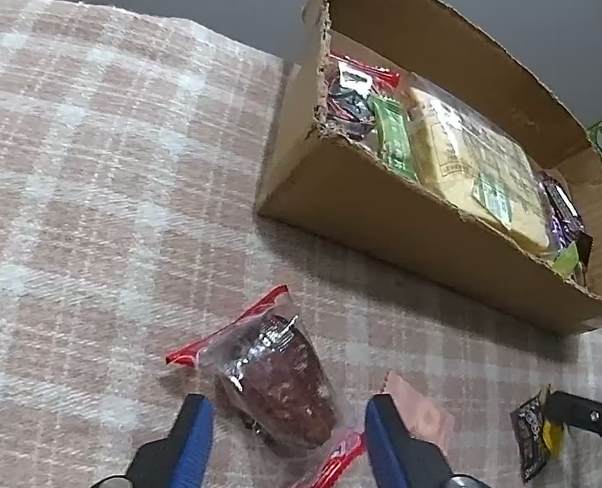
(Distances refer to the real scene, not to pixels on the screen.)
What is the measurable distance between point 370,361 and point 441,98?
0.150 meters

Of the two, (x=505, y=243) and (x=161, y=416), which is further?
(x=505, y=243)

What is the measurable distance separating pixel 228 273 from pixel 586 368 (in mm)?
296

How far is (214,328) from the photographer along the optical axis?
161 millimetres

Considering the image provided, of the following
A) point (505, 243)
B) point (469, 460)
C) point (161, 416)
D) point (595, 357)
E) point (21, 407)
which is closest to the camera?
point (21, 407)

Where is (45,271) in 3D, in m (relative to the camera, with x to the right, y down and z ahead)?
(-0.093, 0.008, 0.138)

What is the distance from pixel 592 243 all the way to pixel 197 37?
284 millimetres

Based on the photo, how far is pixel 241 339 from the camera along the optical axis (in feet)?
0.465

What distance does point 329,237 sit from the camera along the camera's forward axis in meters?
0.198

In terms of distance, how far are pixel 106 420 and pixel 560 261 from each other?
25.3 cm

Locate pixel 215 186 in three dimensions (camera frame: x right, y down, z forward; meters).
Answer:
(-0.037, -0.025, 0.186)

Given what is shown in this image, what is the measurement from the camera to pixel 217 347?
5.53 inches

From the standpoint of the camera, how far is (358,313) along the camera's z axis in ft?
0.643

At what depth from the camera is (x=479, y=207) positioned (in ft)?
0.677

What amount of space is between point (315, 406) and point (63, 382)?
0.088 meters

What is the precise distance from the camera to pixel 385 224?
0.177m

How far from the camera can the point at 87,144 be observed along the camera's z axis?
0.538 feet

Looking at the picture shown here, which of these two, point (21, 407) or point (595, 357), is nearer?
point (21, 407)

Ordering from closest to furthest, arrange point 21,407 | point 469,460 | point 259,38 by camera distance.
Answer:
point 21,407 < point 469,460 < point 259,38

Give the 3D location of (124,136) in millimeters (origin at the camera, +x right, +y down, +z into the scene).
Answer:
(-76, -48, 174)

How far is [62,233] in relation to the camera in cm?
14.6

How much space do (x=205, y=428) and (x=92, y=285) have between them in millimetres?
75
